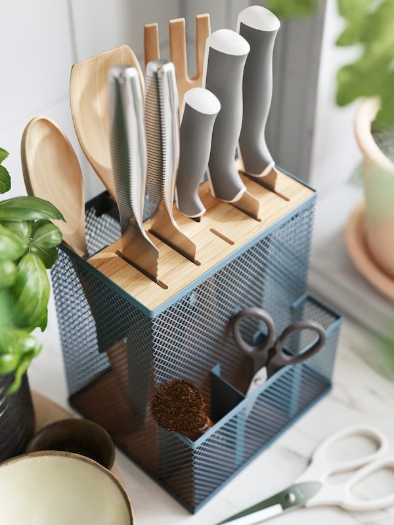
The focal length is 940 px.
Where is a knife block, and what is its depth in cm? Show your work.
Location: (193, 334)
Endpoints: (127, 452), (282, 171)
Size in pixels = √((282 - 127)² + (452 - 171)²) = 321 px
Physical size ≈ 26.2 cm
Distance = focal length · physical size / size in pixels = 940 · 26.2 / 321 = 76.7 cm
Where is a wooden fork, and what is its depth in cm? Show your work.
Location: (179, 50)
Endpoints: (171, 20), (181, 107)
Size in pixels = √((181 - 171)² + (107 - 20)²) = 88 px
Physical size ≈ 6.6 cm
Distance = focal length · physical size / size in pixels = 940 · 6.6 / 88 = 70.5 cm
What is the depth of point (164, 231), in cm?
70.6
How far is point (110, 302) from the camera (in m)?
0.71
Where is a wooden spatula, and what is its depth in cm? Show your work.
Location: (97, 107)
Endpoints: (101, 53), (110, 195)
Size in pixels = √((110 - 101)² + (195 - 53)²) = 142 px
Physical size ≈ 10.2 cm
Distance = focal length · physical size / size in pixels = 940 · 10.2 / 142 = 67.5 cm
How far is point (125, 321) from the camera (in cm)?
71.2
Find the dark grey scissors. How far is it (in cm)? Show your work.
Location: (273, 344)
Endpoints: (240, 348), (325, 338)
Size in pixels = √((325 - 240)² + (348 - 338)²) = 86 px
Physical size ≈ 7.1 cm
Distance = focal length · physical size / size in pixels = 940 · 7.1 / 86 = 77.6 cm
